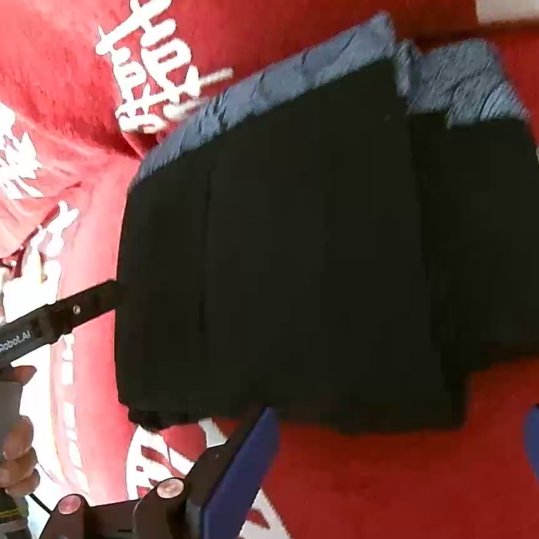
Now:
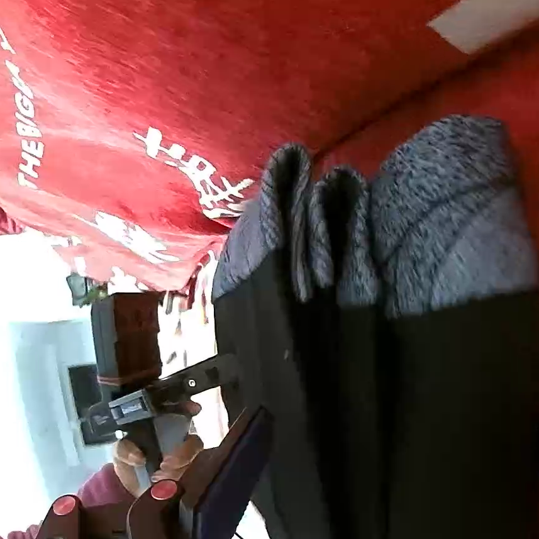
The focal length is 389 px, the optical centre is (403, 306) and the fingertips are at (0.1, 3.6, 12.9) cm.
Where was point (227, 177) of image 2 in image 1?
[201, 66]
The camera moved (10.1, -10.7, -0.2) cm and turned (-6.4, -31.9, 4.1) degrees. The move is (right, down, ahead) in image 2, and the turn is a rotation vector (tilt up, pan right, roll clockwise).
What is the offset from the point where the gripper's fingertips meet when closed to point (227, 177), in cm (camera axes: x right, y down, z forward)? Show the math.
Match in image 1: (201, 66)
Lens distortion: too large to triangulate
Depth by eye ≈ 26.0 cm
Right of the camera ≈ -13.3 cm
Down from the camera ≈ -9.8 cm
Offset = (right, down, depth) − fingertips = (-13.3, -9.8, 26.0) − (0.1, 3.6, 12.9) = (-13.4, -13.4, 13.1) cm
Between the fingers? no
